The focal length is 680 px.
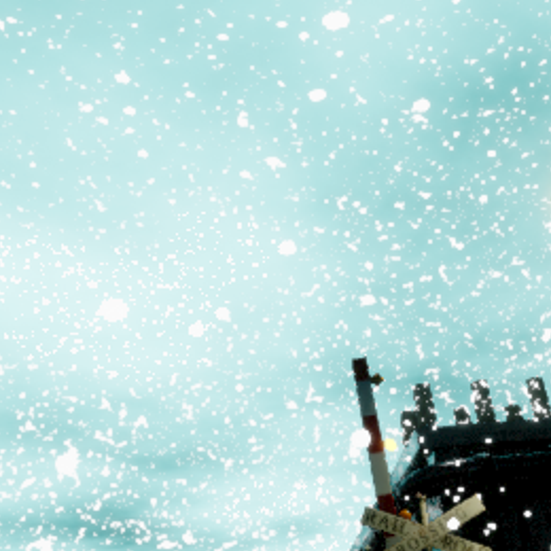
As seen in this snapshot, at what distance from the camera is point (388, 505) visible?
32.3 ft

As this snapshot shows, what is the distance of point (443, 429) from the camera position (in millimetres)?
22929

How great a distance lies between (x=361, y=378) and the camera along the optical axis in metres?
11.0

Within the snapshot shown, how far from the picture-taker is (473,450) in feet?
76.3

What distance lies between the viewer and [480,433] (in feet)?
74.9

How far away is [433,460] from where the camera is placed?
23.1 m
